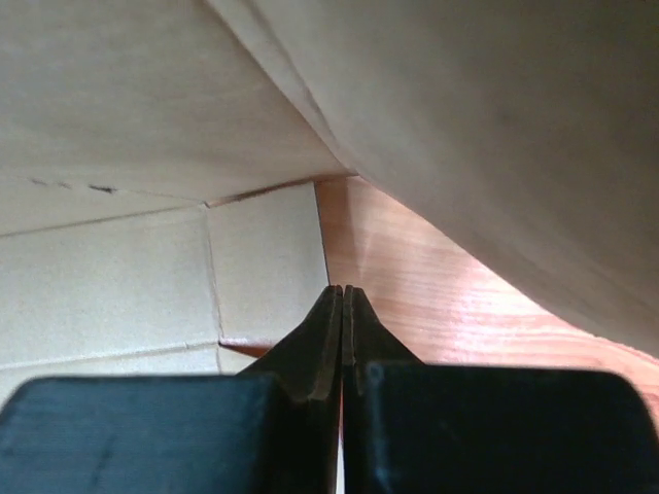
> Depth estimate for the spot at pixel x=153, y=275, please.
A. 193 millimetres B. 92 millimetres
A
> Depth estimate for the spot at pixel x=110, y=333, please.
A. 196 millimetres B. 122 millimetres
A
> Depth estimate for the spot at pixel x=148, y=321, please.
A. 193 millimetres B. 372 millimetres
A
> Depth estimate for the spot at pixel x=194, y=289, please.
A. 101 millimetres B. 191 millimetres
B
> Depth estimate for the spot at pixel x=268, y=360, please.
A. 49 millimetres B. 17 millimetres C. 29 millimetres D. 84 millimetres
D
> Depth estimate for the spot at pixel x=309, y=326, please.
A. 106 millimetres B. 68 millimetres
A
